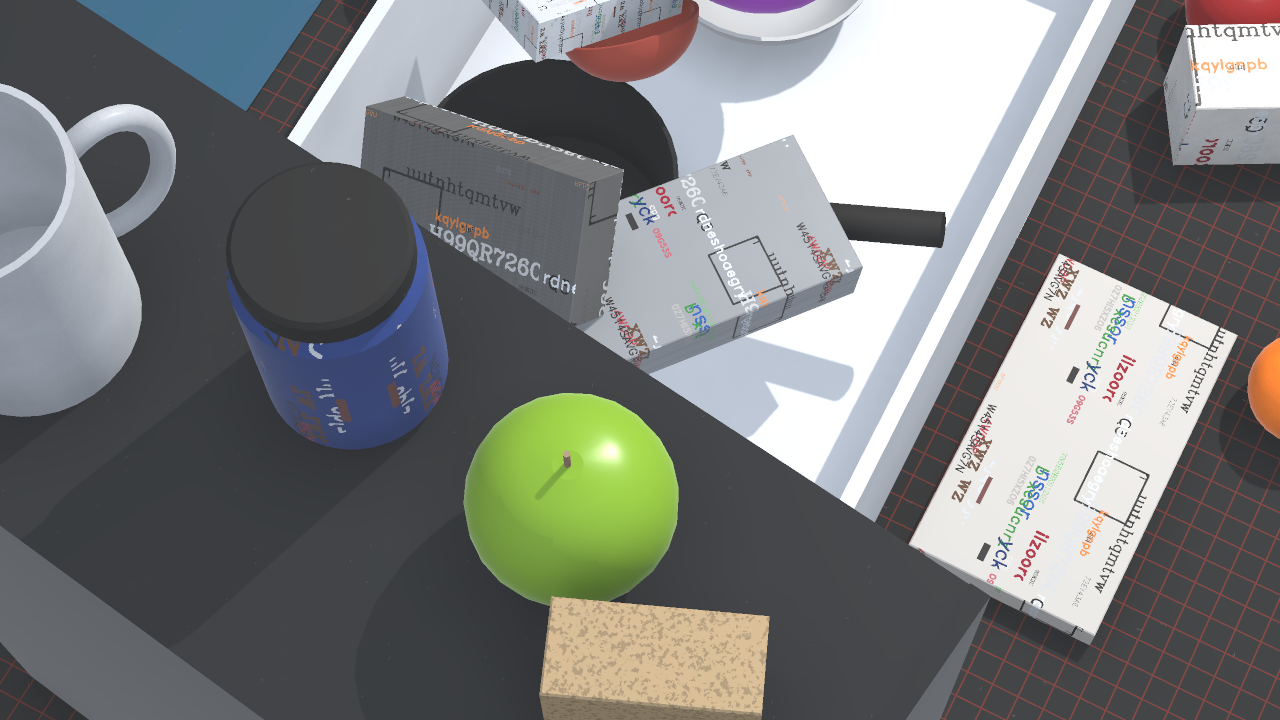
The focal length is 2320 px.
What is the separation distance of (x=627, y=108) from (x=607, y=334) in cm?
20.0

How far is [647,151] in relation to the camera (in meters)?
1.52

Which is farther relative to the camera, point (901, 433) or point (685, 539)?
point (901, 433)

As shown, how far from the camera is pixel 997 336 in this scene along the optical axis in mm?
1508

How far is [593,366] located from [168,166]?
181 mm

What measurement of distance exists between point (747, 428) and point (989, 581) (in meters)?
0.18

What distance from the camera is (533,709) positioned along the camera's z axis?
85.3cm

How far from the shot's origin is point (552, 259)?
1.33 m

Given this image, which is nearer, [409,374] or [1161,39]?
[409,374]

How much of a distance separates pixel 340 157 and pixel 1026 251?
0.45 m

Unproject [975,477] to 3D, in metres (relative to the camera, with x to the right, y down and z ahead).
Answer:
(0.210, 0.073, 1.447)

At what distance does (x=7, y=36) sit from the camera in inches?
38.29

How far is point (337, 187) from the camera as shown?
815mm

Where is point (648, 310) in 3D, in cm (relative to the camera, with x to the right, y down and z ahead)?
(0.5, -2.9, 136.8)

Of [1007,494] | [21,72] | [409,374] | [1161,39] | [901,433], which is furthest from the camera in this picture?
[1161,39]

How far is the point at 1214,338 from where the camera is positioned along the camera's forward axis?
4.867 feet

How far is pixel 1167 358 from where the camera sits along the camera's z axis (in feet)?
4.85
